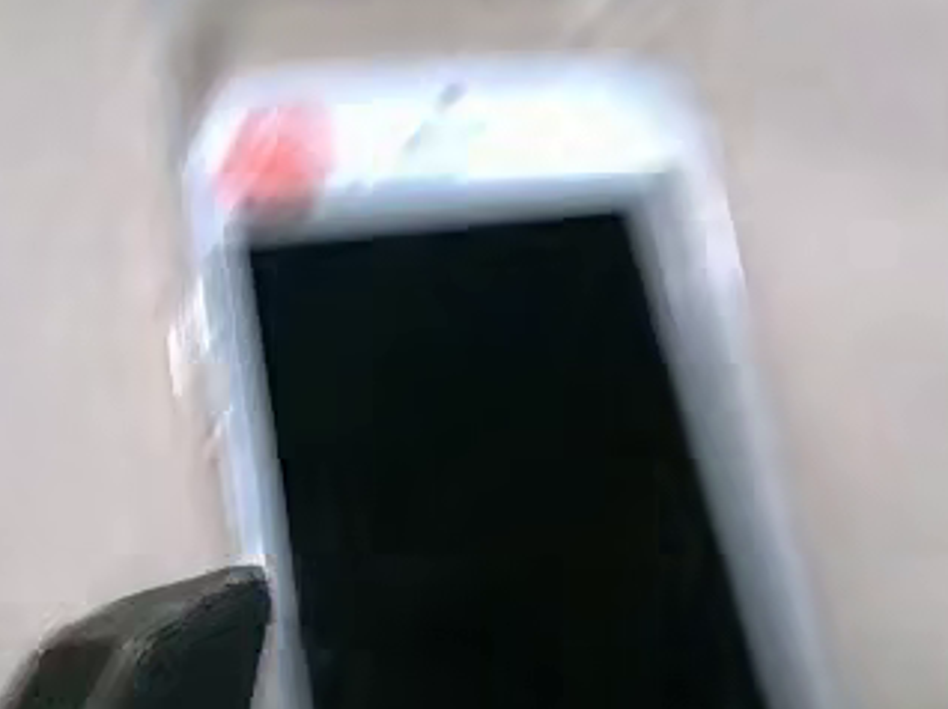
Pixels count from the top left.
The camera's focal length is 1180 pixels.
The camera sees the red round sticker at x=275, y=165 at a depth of 14 cm.
